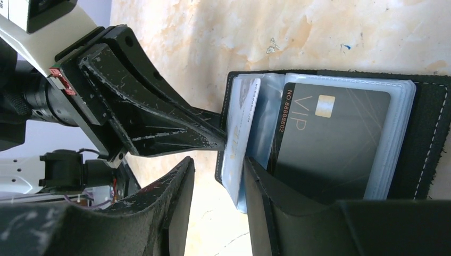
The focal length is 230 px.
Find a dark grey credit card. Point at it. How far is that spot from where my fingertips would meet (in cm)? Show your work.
Where the fingertips would meet: at (219, 161), depth: about 14.9 cm
Dark grey credit card: at (331, 120), depth: about 11.6 cm
Forward = object depth - fingertip depth = 11.6 - 14.9 = -3.3 cm
Right of the fingertips: about 5.7 cm
Down from the fingertips: about -2.5 cm
Distance = sqrt(forward^2 + right^2 + down^2) = sqrt((-3.3)^2 + 5.7^2 + (-2.5)^2) = 7.0 cm
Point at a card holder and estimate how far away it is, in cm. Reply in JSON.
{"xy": [429, 119], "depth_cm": 9.5}
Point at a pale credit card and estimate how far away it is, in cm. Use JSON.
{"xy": [244, 90], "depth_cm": 16.8}
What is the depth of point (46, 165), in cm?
43.5
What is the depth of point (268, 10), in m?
0.18
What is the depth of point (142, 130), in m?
0.20
